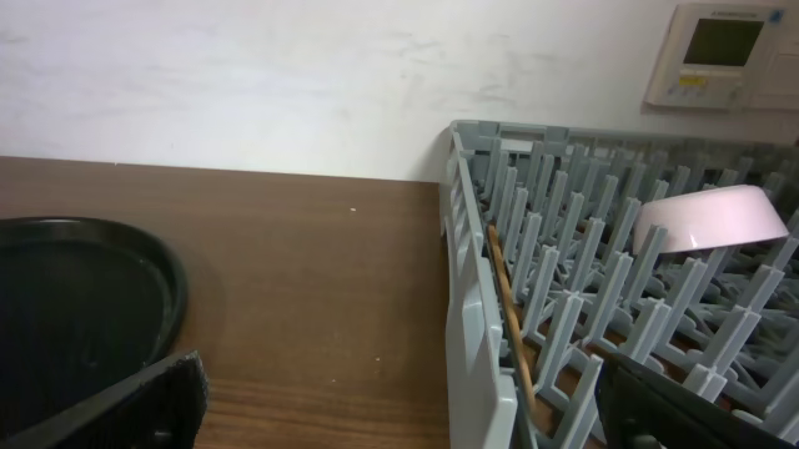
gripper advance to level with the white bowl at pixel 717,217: 234 mm.
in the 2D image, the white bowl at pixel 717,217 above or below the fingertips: Above.
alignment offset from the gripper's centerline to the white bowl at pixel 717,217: Right: 264 mm; down: 62 mm.
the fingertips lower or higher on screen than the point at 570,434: Higher.
